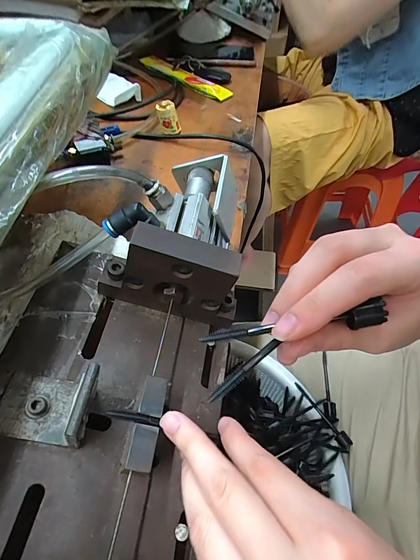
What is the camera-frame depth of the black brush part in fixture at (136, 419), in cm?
18.3
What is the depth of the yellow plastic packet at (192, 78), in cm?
57.8
